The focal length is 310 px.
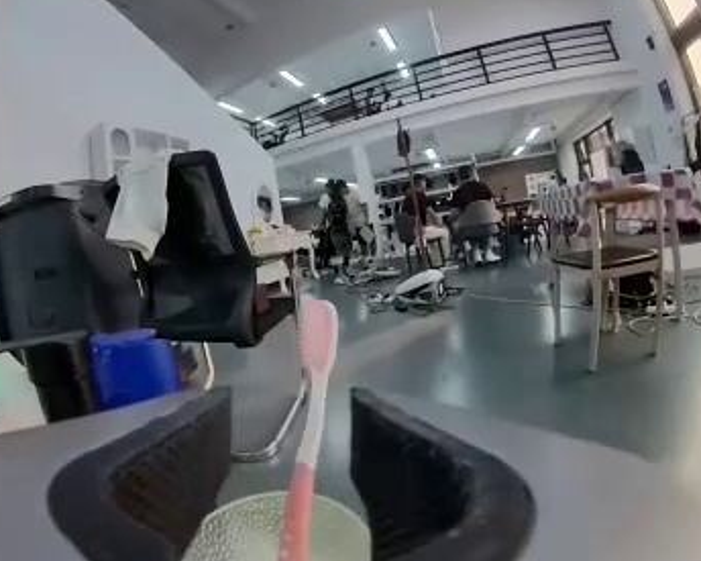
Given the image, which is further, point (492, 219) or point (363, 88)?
point (363, 88)

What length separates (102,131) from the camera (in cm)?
176.2

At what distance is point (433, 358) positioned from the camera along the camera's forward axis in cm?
158.1

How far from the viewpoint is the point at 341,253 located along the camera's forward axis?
15.458 ft

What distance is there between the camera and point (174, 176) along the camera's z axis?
0.74 meters

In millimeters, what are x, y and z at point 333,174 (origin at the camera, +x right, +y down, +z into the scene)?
(-321, -2199, 6163)

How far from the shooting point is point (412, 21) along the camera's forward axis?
4.67 meters

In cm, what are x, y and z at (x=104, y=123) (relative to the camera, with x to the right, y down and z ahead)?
(-191.6, -122.9, 174.5)

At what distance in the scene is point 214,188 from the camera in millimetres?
771

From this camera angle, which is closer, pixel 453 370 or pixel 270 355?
pixel 453 370

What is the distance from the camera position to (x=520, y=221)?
4231 millimetres

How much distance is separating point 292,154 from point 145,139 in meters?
3.96

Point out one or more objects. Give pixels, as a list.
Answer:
- pink toothbrush [300, 472]

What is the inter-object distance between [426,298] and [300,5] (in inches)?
228.96

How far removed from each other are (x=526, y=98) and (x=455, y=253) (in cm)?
296.6

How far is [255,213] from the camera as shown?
3931 millimetres

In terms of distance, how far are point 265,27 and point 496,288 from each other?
6.11 metres

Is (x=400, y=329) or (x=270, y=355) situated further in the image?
(x=400, y=329)
